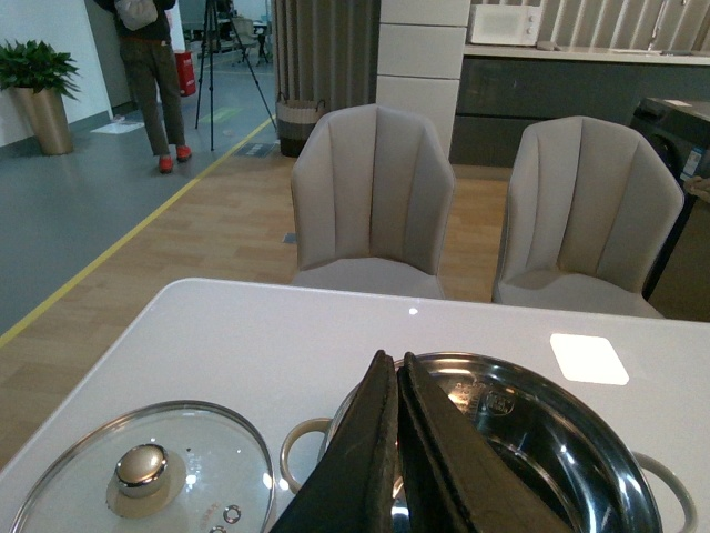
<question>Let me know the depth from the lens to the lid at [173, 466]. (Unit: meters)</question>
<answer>0.433m</answer>
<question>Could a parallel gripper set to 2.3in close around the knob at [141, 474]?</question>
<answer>yes</answer>
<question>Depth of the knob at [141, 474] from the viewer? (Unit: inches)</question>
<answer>15.6in</answer>
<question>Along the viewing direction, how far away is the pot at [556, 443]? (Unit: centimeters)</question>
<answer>39.3cm</answer>
